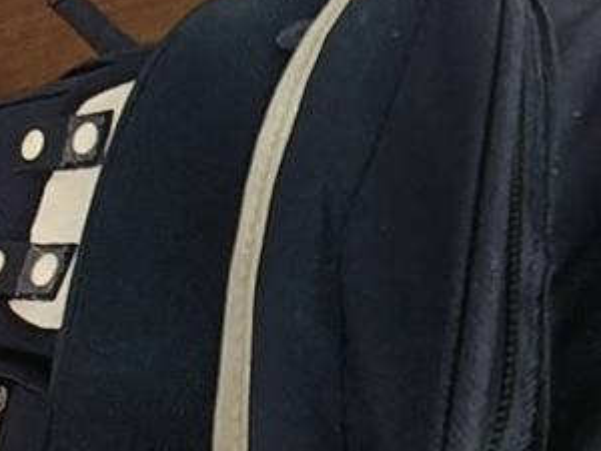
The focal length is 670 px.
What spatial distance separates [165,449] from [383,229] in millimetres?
84

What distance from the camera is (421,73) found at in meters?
0.139

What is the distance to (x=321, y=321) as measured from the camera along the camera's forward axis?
13.4 centimetres

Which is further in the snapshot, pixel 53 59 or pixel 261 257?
pixel 53 59

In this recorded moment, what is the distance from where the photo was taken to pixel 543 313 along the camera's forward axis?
4.45 inches

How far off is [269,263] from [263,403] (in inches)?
1.17

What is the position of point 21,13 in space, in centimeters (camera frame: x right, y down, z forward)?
(-24.4, -17.5, 52.9)

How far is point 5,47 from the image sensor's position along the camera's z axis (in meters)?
0.509

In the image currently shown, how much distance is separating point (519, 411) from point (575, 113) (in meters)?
0.065

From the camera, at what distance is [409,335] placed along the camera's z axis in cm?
10.8

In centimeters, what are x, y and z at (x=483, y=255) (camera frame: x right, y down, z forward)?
(2.9, 0.5, 10.5)

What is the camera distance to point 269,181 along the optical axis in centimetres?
15.2

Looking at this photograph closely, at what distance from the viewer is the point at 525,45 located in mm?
132

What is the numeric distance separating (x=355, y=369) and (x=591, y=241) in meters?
0.049

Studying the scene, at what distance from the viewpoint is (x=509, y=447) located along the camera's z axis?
0.100 metres

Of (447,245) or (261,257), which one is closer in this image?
(447,245)

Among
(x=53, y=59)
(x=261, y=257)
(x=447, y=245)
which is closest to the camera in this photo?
(x=447, y=245)

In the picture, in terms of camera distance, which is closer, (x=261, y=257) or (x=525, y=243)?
(x=525, y=243)

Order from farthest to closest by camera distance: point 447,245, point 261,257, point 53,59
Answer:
1. point 53,59
2. point 261,257
3. point 447,245

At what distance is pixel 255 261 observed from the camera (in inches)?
5.78

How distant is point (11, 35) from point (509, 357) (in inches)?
20.78

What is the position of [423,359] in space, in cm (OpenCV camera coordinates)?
(1.9, 2.1, 10.3)
